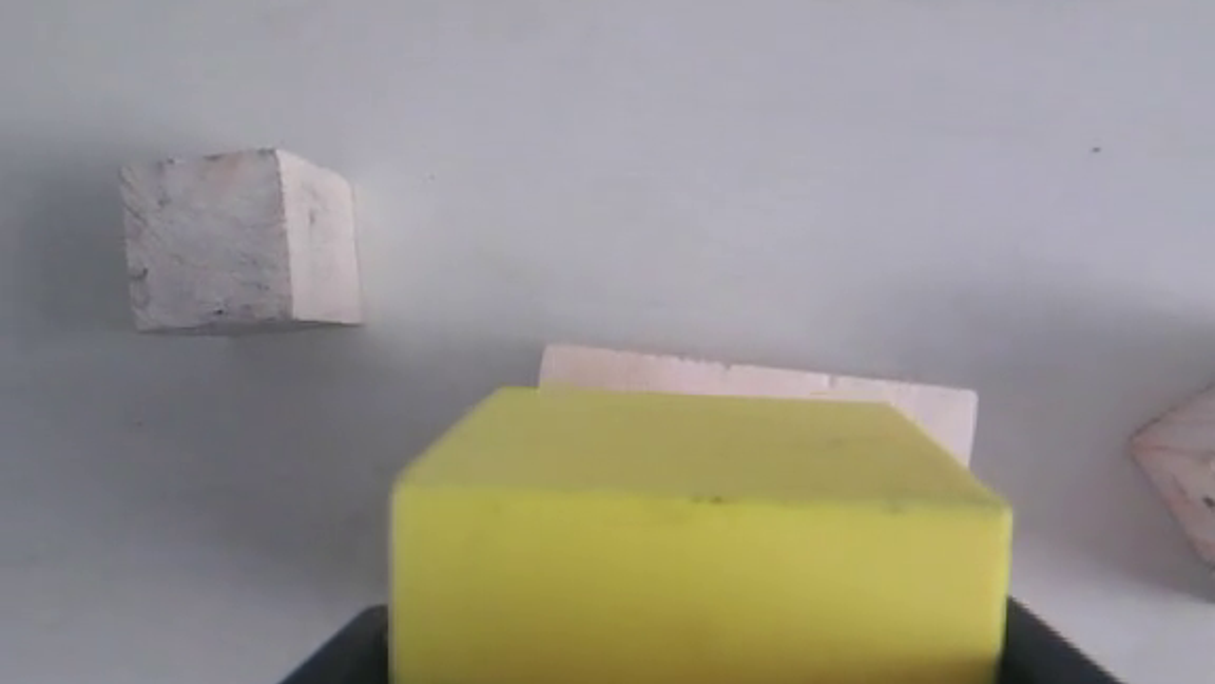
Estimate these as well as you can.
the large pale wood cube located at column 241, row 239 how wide 5.3 centimetres
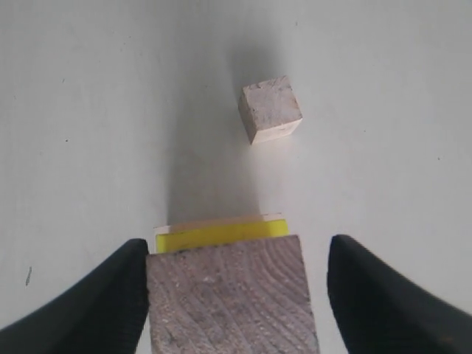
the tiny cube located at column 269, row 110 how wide 4.9 centimetres
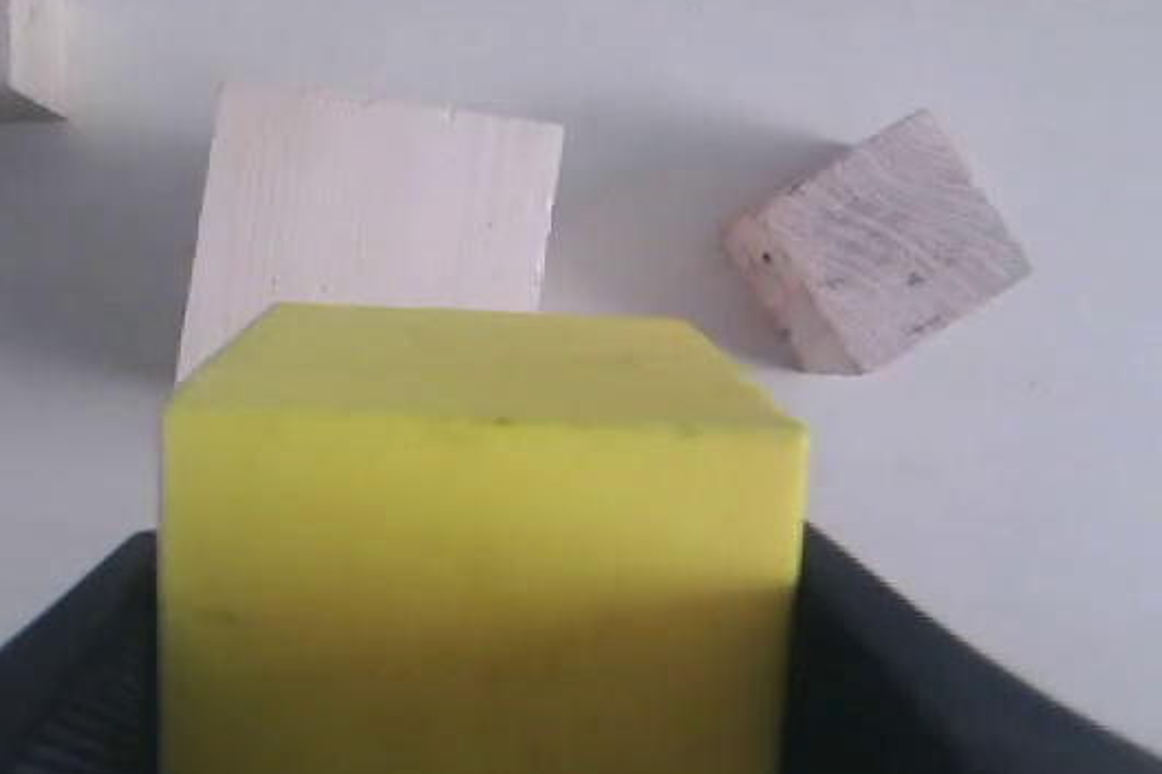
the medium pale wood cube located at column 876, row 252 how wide 6.3 centimetres
